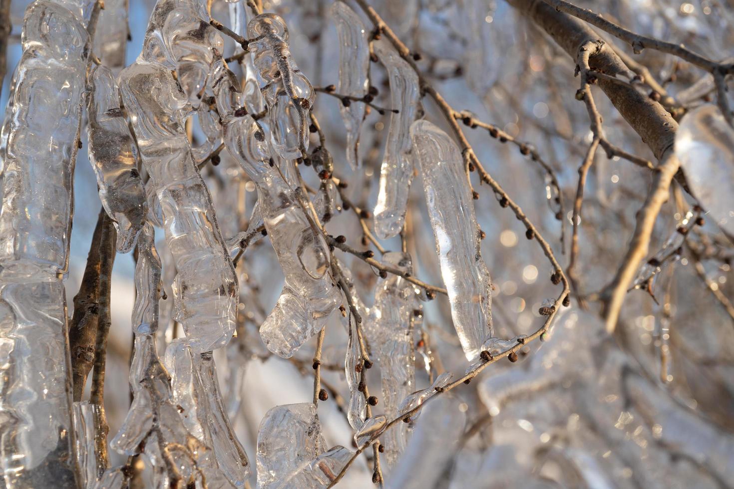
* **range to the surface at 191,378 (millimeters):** 409
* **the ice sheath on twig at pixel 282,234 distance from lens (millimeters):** 409
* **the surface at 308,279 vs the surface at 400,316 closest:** surface at 308,279
